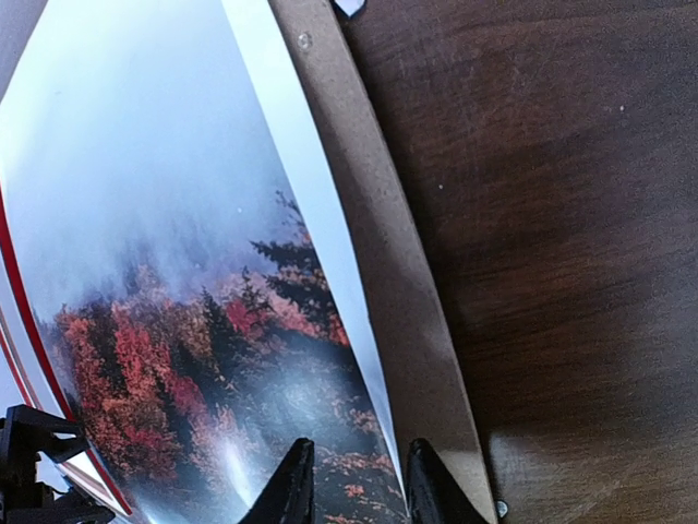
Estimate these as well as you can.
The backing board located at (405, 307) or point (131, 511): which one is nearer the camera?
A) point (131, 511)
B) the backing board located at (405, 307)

B

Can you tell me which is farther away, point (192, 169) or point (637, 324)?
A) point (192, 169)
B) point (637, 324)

A

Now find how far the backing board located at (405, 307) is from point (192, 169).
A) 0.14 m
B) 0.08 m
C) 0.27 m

B

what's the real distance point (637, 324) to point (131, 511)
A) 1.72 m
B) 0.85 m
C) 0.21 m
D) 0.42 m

D

